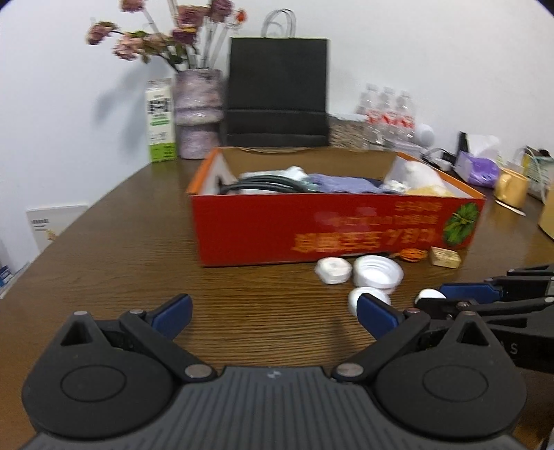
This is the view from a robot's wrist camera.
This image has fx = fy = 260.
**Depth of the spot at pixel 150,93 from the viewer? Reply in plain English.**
The range from the camera to the spot at pixel 150,93 is 0.552 m.

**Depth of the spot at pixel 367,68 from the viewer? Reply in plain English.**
The range from the camera to the spot at pixel 367,68 is 0.631 m.

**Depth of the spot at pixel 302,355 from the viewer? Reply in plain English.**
The range from the camera to the spot at pixel 302,355 is 0.154 m.

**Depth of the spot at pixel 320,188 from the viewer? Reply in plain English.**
The range from the camera to the spot at pixel 320,188 is 0.253 m.

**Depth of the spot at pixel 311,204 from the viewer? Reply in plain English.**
The range from the camera to the spot at pixel 311,204 is 0.207 m.

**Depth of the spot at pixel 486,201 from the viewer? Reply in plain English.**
The range from the camera to the spot at pixel 486,201 is 0.436 m.

